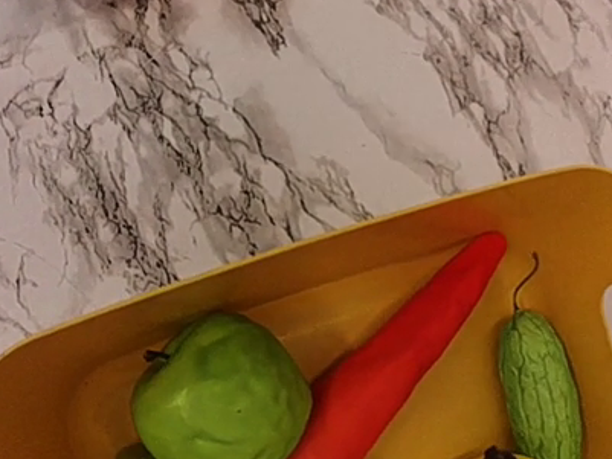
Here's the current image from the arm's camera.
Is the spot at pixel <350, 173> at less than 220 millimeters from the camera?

No.

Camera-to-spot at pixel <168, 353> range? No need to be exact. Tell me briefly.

The camera is 218 millimeters from the spot at pixel <168, 353>.

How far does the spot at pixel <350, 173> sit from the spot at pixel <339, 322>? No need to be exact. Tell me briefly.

approx 88 millimeters

